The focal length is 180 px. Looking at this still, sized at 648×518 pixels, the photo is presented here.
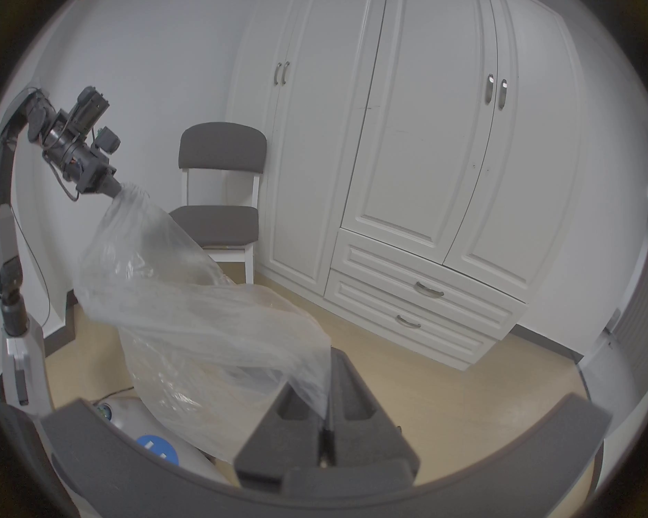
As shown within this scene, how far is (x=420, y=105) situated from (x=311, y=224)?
23.26 inches

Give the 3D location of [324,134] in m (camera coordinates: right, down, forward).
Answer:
(0.003, -0.460, 0.578)

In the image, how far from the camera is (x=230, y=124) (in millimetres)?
586

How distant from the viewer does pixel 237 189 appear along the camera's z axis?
88.2 centimetres

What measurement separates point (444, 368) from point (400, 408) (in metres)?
0.331

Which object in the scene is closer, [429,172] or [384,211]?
[429,172]

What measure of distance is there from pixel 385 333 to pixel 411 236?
47.3 centimetres

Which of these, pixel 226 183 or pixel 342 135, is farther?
pixel 226 183

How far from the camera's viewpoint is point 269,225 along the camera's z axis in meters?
0.864

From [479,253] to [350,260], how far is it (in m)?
0.472

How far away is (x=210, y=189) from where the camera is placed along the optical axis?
1066 mm

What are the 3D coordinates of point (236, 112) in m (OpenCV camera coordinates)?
(-0.453, -0.763, 0.708)

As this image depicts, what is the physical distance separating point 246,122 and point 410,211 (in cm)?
85.9

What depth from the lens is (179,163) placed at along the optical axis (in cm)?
57.4

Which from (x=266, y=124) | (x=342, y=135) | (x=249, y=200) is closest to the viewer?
(x=342, y=135)

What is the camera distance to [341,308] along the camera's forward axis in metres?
0.847

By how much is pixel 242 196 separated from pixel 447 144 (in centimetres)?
93.9

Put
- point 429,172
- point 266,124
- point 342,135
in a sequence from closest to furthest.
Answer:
1. point 429,172
2. point 342,135
3. point 266,124

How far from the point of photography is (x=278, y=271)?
95.6 centimetres

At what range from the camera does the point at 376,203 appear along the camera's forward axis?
0.593 m

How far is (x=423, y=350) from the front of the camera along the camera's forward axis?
0.709 m

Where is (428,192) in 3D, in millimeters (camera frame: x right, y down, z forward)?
(331, -210, 500)

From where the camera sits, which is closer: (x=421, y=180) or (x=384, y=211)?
(x=421, y=180)
